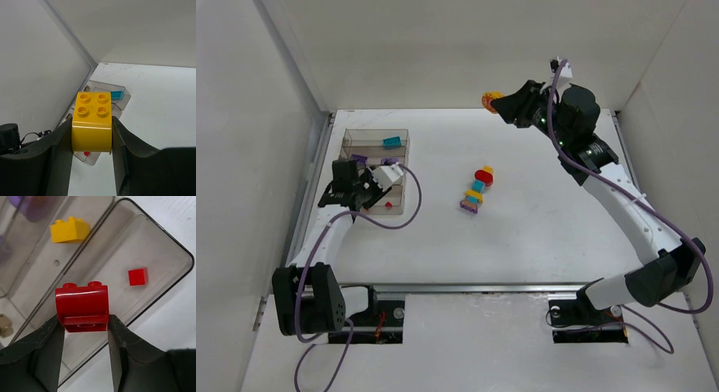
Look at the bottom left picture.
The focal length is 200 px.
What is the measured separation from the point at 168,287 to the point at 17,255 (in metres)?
0.212

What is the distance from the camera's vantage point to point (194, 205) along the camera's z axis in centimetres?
18.4

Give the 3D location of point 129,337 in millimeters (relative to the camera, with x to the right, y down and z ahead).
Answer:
(15, 21, 95)

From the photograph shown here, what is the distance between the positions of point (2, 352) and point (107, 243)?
0.577ft

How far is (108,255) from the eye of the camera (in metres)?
0.227

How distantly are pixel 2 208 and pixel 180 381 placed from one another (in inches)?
12.63

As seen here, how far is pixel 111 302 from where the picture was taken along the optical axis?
238 mm

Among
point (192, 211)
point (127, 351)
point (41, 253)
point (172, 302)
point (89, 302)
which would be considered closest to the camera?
point (127, 351)

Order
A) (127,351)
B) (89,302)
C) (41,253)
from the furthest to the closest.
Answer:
(41,253) → (89,302) → (127,351)

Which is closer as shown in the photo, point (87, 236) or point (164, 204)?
point (164, 204)

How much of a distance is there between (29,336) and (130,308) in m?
0.150

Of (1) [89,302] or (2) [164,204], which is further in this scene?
(2) [164,204]

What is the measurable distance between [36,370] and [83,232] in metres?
0.174

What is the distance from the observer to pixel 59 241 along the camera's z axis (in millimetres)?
212

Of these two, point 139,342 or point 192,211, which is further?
point 192,211

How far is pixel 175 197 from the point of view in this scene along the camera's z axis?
0.189 meters

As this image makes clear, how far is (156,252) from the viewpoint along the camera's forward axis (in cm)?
20.6

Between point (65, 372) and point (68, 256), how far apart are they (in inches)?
6.53

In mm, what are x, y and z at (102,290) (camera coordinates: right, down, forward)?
(3, -2, 120)

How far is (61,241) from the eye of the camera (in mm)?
210

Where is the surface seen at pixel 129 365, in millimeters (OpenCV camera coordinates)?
(9, 20, 55)

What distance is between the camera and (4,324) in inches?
10.78

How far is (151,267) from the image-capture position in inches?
8.29
